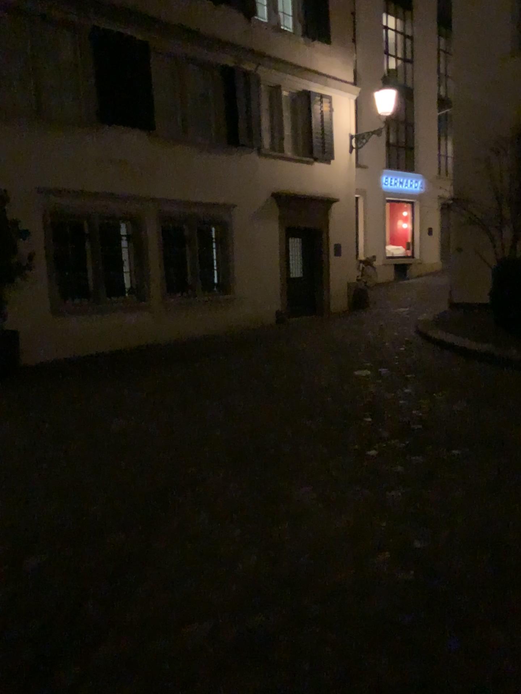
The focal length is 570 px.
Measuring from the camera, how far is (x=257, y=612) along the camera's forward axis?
2.18 metres

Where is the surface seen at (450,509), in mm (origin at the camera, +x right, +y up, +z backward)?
(976, -870, -2908)

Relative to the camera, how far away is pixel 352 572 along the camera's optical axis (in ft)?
7.91

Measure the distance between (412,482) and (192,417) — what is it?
7.17 ft

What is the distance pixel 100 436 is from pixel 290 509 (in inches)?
82.0

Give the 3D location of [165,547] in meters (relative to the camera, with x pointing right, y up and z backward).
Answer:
(-0.45, -1.00, -2.73)

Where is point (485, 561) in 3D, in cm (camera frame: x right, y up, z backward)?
(96, -94, -242)

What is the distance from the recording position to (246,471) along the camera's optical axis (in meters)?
3.59

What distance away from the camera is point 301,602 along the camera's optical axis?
7.31ft

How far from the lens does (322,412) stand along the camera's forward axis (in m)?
4.79

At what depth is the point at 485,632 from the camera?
1986 mm

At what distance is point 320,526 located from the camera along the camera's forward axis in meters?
2.83

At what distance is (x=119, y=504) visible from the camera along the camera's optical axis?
10.6 ft

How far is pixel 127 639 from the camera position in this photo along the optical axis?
2.09m
